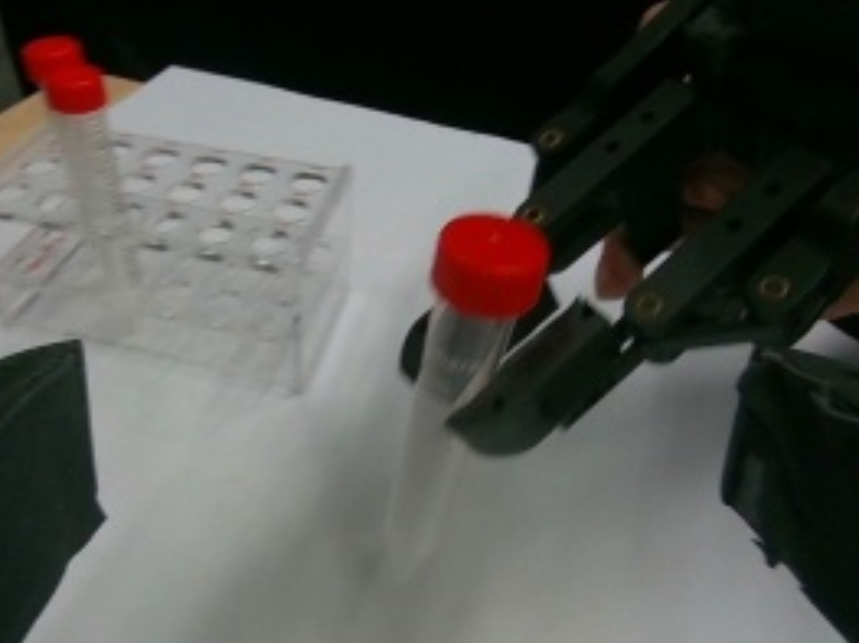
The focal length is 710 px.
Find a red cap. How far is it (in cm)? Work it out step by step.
Location: (488, 272)
Edge pixels: (435, 254), (544, 276)
Size in the image = sqrt((544 - 435)**2 + (276 - 254)**2) = 111 px
True size ~ 2.1 cm
Distance from the camera = focal length * true size / size in the image = 710 * 2.1 / 111 = 13.4 cm
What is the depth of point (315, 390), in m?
0.324
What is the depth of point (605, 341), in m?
0.149
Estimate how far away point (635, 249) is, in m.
0.195
